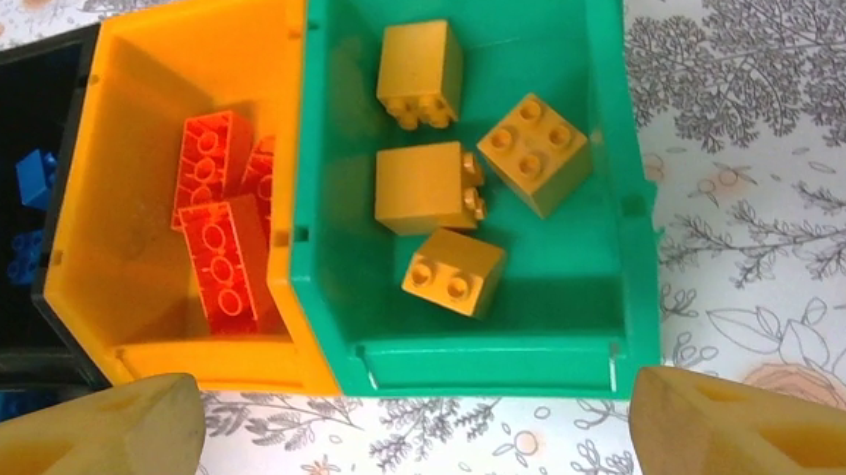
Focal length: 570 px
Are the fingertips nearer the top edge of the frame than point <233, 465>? yes
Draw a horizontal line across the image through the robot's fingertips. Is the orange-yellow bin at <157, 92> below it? no
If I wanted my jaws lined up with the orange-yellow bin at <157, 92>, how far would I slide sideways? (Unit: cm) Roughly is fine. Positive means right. -13
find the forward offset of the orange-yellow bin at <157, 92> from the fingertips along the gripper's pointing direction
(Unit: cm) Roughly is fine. 23
